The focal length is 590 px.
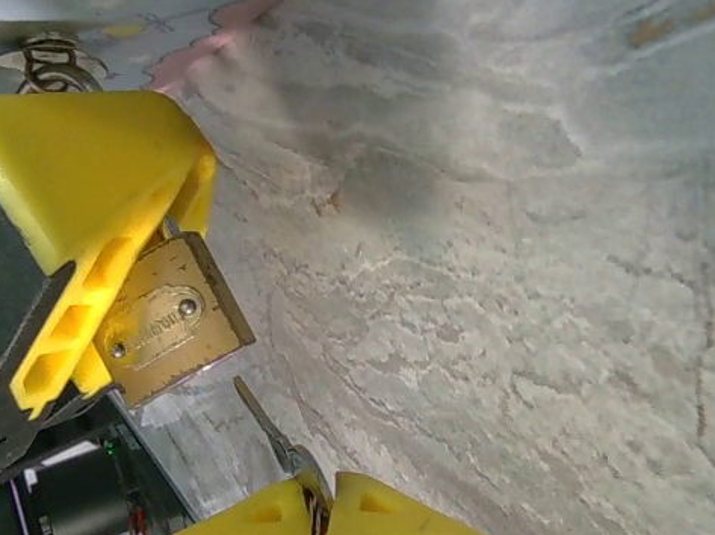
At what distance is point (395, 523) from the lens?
7.4 centimetres

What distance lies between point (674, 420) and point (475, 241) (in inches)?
1.41

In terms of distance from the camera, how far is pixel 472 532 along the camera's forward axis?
73 mm

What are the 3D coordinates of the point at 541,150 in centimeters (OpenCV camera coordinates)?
(2.4, -1.5, 7.9)

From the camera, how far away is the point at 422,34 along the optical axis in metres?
0.092

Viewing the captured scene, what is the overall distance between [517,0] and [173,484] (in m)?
0.323

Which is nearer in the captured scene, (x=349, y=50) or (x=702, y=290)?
(x=702, y=290)

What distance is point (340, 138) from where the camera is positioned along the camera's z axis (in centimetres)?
11.5

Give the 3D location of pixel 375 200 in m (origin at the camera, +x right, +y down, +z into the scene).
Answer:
(0.003, -0.012, 0.110)

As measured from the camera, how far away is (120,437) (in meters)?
0.396

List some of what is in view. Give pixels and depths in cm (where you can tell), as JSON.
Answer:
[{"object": "key", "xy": [266, 431]}, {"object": "small brass padlock", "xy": [170, 324], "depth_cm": 11.2}]

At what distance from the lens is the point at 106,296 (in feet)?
0.354

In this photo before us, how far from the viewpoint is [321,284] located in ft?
0.440

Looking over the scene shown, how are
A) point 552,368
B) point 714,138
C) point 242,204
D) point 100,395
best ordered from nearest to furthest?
point 714,138
point 552,368
point 100,395
point 242,204

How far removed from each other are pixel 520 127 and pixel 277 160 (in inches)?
2.78

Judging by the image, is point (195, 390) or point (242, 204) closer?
point (242, 204)

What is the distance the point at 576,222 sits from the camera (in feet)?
0.252

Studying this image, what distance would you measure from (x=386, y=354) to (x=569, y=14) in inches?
2.71
